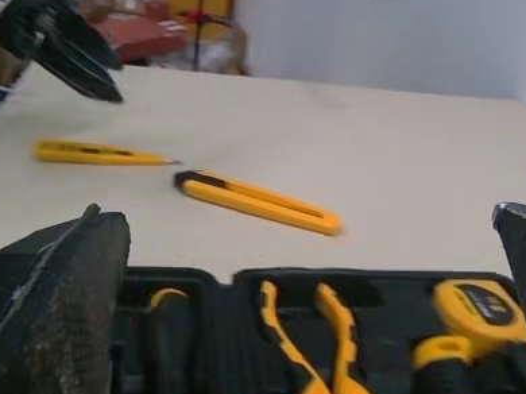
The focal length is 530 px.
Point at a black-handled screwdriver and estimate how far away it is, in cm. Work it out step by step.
Position in the image: (167, 348)
Opposite edges: (149, 388), (192, 388)
Apparent size = 192 - 149 = 43 px
Physical size ≈ 1.9 cm
Distance from the camera = focal length · physical size / apparent size = 530 · 1.9 / 43 = 23.4 cm
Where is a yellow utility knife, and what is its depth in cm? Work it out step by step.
Position in the image: (47, 149)
Opposite edges: (34, 149), (176, 160)
Apparent size = √((176 - 34)² + (160 - 149)²) = 142 px
Physical size ≈ 12.1 cm
Distance from the camera = focal length · physical size / apparent size = 530 · 12.1 / 142 = 45.2 cm
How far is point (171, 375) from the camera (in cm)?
23.6
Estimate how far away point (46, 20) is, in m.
0.42
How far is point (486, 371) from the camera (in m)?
0.27
